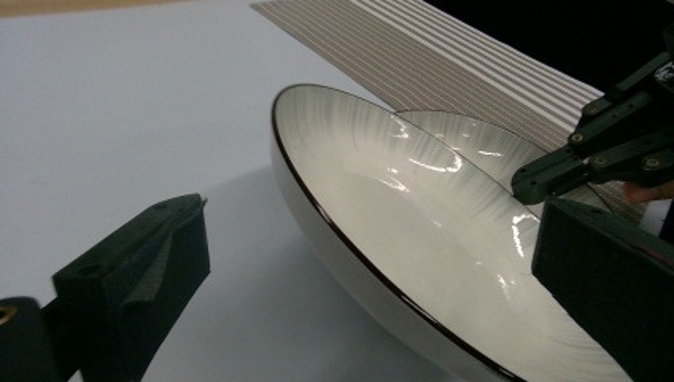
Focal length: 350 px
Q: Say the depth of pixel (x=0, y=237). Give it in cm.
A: 17.4 cm
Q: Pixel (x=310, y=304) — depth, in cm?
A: 18.4 cm
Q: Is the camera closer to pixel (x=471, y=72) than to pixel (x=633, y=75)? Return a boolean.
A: false
